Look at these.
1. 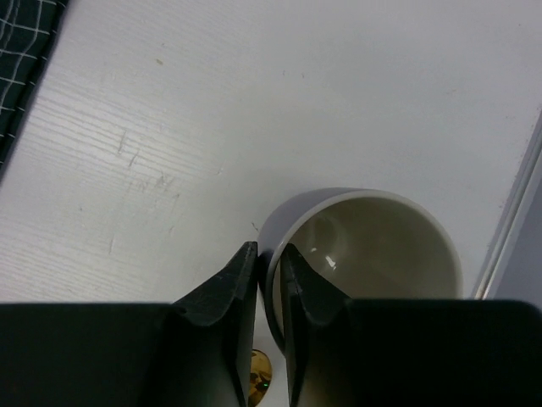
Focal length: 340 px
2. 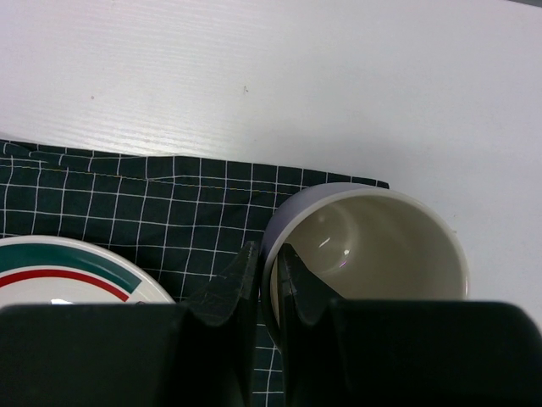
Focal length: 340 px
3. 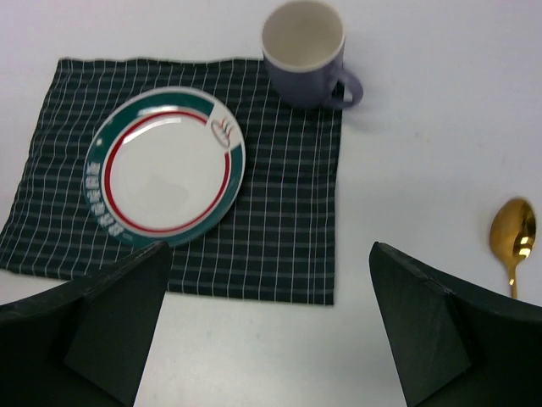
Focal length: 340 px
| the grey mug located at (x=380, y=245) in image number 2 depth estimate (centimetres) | 17.6 |
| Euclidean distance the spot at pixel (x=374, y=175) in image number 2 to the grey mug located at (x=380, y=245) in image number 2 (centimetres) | 7.3 |
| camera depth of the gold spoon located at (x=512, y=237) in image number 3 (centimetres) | 31.8 |
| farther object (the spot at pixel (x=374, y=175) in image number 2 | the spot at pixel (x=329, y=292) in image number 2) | spot at pixel (x=374, y=175) in image number 2 |
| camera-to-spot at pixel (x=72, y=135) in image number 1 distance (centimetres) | 20.1 |
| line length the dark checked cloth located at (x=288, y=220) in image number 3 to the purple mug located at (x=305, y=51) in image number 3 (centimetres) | 17.6 |
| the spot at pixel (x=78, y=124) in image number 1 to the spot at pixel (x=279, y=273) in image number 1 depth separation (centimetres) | 6.6 |
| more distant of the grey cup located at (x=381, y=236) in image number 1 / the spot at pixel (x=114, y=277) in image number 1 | spot at pixel (x=114, y=277) in image number 1 |
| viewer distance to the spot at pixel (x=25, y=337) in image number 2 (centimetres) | 3.2 |
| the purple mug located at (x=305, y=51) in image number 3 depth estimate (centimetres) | 32.8 |
